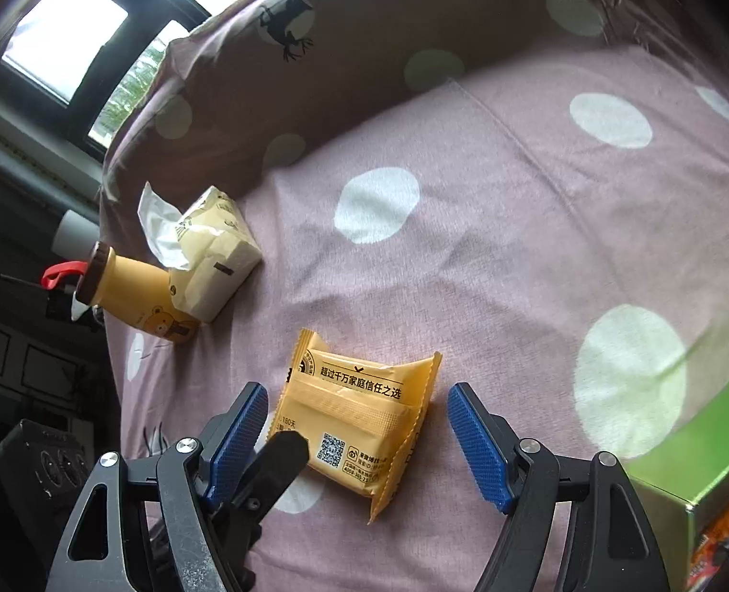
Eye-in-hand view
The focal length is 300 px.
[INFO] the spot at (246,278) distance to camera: 25 centimetres
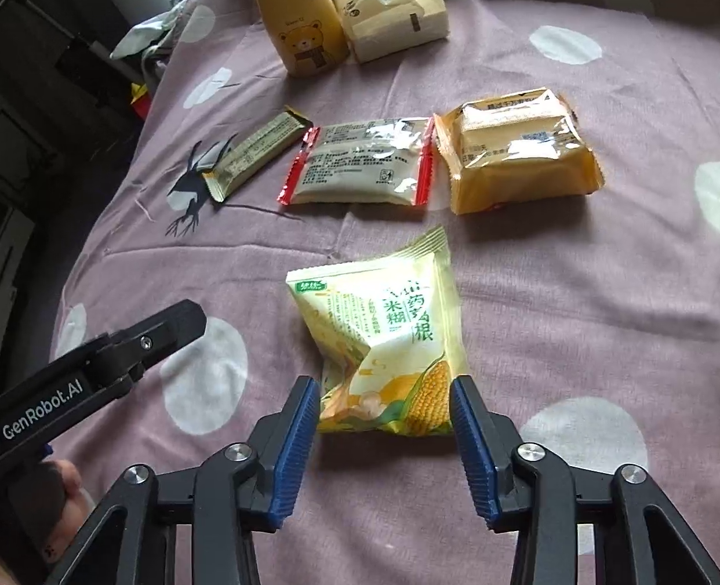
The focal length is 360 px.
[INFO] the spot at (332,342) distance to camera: 16 centimetres
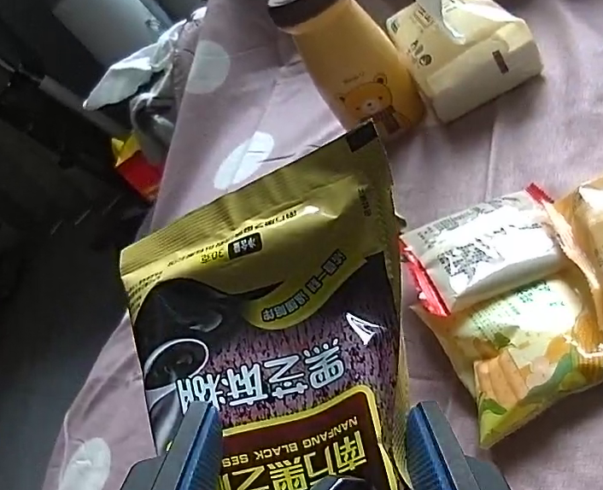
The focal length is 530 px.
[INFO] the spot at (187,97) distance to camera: 59 centimetres
